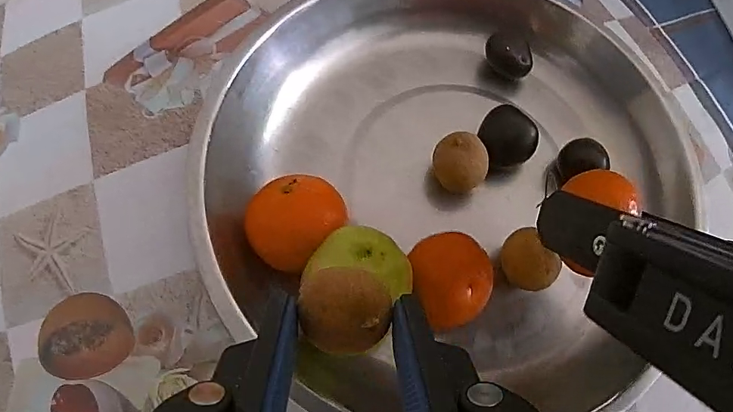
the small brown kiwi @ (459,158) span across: 1 inch
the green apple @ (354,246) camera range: 6 inches
